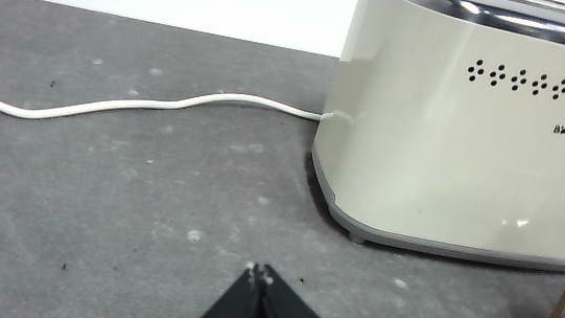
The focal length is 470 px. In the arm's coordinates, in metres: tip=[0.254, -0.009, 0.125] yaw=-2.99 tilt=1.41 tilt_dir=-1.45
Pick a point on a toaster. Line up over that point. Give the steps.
Toaster: at (440, 133)
Where the gripper would land: below the picture
Offset right in the picture ≈ 0.117 m
Offset up in the picture ≈ 0.173 m
Picture right, in the arm's axes = (cos(yaw), sin(yaw)) = (cos(-2.99), sin(-2.99)) = (-0.989, -0.151)
Picture up, in the arm's axes = (-sin(yaw), cos(yaw)) = (0.151, -0.989)
Move = offset right × picture right + offset up × picture up = 0.117 × (-0.989, -0.151) + 0.173 × (0.151, -0.989) = (-0.090, -0.189) m
Goal = tip + move = (0.254, -0.009) + (-0.090, -0.189) = (0.164, -0.198) m
Length of the move = √((-0.090)² + (-0.189)²) = 0.209 m
Lined up to begin with (within 0.02 m)? 0.209 ≥ 0.02, so no
